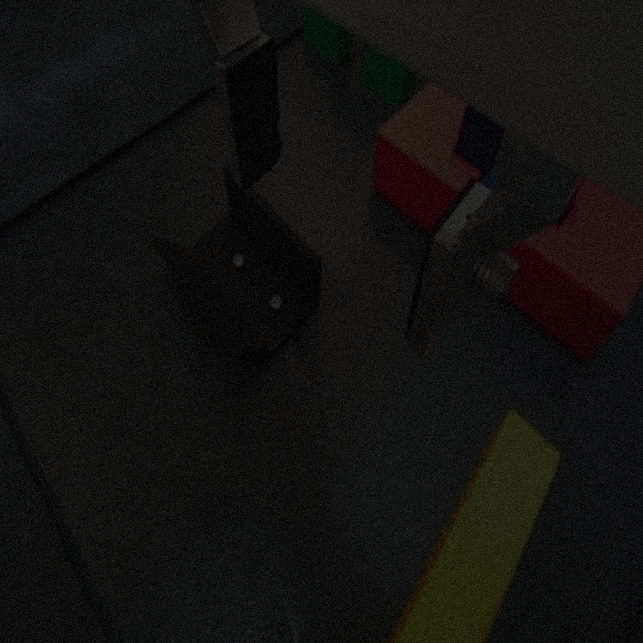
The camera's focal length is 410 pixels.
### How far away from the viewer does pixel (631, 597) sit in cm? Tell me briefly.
26.7 centimeters.

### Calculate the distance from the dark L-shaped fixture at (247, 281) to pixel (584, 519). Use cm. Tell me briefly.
Best guess: 29.5 centimeters.

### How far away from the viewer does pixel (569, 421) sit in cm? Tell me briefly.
Somewhere near 31.9 centimeters.

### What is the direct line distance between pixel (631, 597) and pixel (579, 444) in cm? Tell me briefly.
Straight line: 7.8 centimeters.

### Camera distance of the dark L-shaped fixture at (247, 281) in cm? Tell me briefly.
It's roughly 36.5 centimeters from the lens.

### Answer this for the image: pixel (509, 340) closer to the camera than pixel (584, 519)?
no

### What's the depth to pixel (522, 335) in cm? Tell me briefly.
About 35.1 centimeters.

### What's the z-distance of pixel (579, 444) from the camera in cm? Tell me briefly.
Its depth is about 31.1 centimeters.

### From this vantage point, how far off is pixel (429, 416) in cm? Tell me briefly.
It's roughly 31.8 centimeters from the lens.

